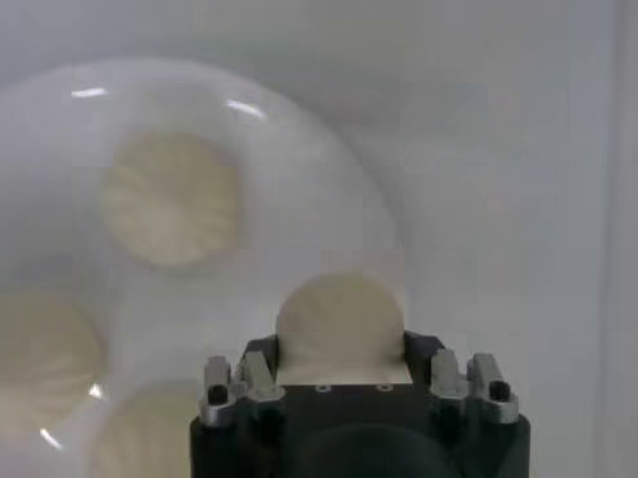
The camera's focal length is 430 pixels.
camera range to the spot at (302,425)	141 mm
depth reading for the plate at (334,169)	279 mm
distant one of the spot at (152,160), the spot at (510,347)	the spot at (510,347)
